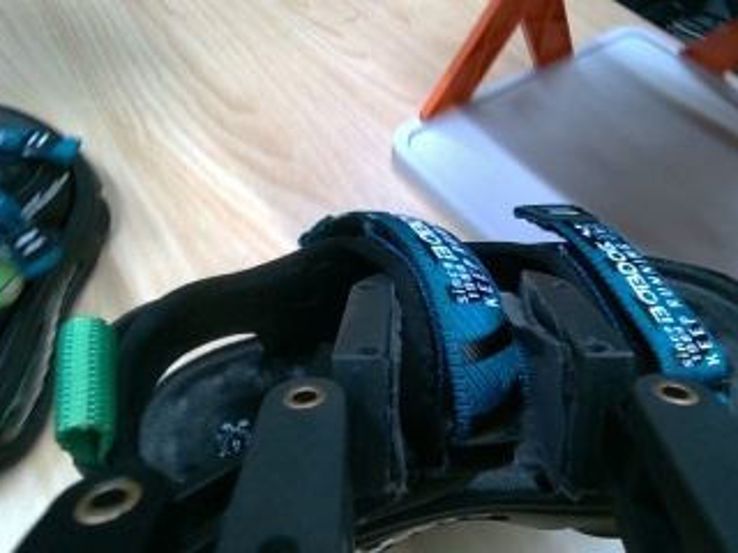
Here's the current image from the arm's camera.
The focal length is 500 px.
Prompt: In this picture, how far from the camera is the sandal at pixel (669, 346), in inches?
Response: 3.5 in

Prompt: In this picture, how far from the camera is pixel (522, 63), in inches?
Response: 14.7 in

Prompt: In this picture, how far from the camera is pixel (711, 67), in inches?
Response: 13.9 in

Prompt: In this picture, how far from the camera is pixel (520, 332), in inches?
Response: 3.8 in

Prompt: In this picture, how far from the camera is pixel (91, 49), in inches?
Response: 14.6 in

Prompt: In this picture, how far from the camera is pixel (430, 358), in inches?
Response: 3.6 in

